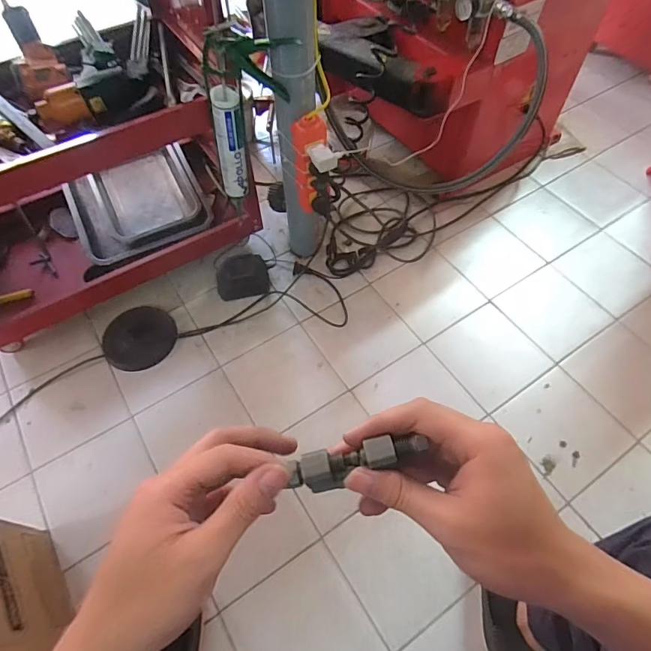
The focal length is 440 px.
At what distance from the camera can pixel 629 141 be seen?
1.23 meters

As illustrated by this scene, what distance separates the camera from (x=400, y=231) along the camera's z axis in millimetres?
1094

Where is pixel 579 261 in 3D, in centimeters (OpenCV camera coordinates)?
(61.3, -15.5, 105.7)

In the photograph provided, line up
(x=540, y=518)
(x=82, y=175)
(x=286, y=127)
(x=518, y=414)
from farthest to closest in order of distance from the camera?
(x=82, y=175), (x=518, y=414), (x=286, y=127), (x=540, y=518)

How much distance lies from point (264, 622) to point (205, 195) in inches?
34.42

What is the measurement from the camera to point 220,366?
0.94 meters

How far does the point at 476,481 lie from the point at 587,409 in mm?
777

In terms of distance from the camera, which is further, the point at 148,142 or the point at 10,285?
the point at 148,142

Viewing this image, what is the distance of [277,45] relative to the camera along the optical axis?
2.285ft

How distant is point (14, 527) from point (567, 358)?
1.05m

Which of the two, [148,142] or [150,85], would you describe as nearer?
[150,85]

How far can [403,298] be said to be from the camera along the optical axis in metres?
1.01

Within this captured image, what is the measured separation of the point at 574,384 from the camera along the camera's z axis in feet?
2.92

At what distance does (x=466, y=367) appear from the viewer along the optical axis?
3.047 feet

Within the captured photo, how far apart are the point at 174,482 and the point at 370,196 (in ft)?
3.51

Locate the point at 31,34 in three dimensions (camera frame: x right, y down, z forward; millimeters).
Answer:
(-528, -522, 784)

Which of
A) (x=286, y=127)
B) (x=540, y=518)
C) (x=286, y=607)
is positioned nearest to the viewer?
(x=540, y=518)

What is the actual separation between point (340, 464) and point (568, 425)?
770 mm

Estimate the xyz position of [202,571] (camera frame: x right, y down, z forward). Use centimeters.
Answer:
(-6.3, 12.6, 22.5)

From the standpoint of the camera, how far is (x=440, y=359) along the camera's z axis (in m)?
0.93

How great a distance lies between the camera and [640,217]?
109.4 centimetres

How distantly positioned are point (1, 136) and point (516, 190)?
1.15 m

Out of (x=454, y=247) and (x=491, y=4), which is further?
(x=454, y=247)
